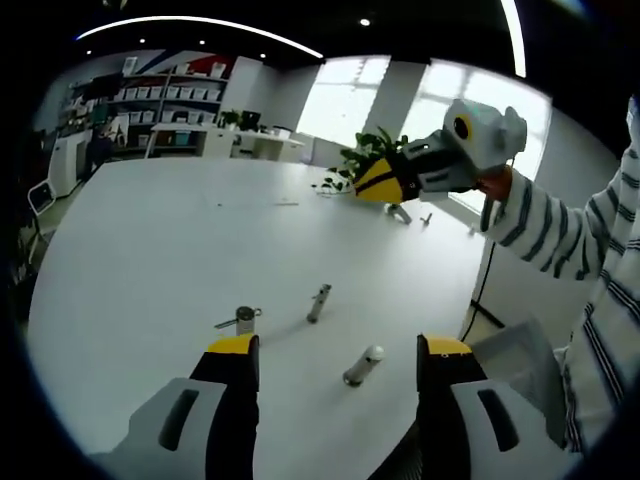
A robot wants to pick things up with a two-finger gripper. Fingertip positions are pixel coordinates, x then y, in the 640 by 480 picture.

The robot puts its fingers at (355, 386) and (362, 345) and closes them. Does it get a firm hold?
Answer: Yes

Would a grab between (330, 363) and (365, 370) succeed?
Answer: No

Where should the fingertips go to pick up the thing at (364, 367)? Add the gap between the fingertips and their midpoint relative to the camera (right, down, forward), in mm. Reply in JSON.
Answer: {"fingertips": [[351, 342], [378, 389]], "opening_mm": 67, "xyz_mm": [34, 135, 203]}

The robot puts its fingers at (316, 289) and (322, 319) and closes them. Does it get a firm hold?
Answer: Yes

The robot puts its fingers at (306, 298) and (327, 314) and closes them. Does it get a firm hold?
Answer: Yes

